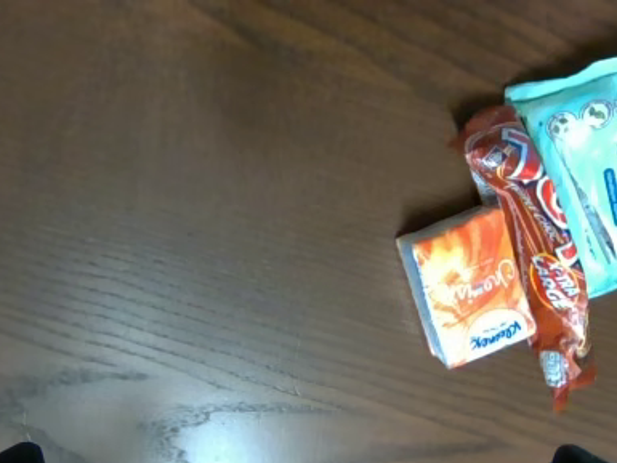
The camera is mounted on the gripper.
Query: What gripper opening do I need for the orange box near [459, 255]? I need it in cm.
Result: It's about 5 cm across.
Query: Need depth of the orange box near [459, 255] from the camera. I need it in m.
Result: 0.26 m, roughly.
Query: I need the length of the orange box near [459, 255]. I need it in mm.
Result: It comes to about 74 mm.
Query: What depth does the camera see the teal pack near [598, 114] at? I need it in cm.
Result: Somewhere near 25 cm.
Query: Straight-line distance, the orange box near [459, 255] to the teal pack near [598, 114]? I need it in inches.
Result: About 4 in, straight-line.
